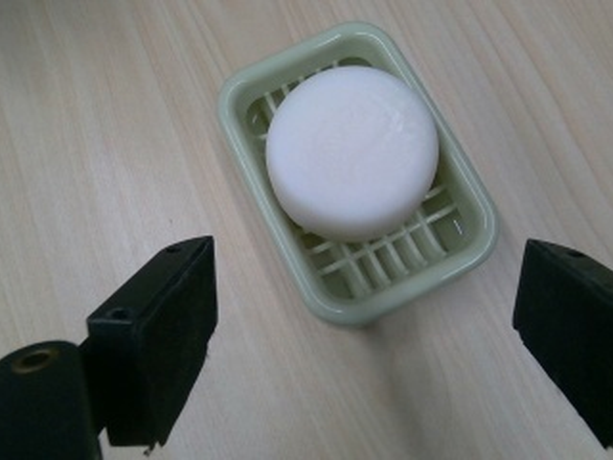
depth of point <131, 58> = 23 cm
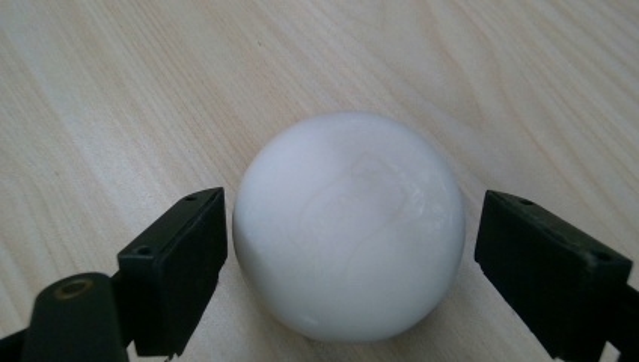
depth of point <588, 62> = 13 cm
